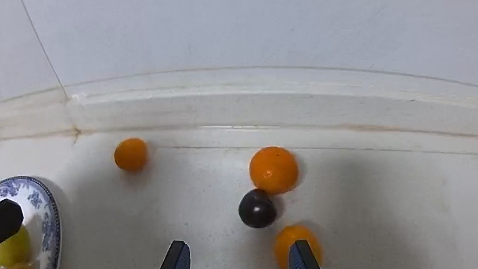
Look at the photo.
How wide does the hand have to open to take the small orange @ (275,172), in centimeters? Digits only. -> 4
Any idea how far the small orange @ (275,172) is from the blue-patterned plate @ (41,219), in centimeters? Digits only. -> 23
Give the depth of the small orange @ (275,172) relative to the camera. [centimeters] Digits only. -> 22
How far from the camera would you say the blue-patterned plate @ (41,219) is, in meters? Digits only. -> 0.24
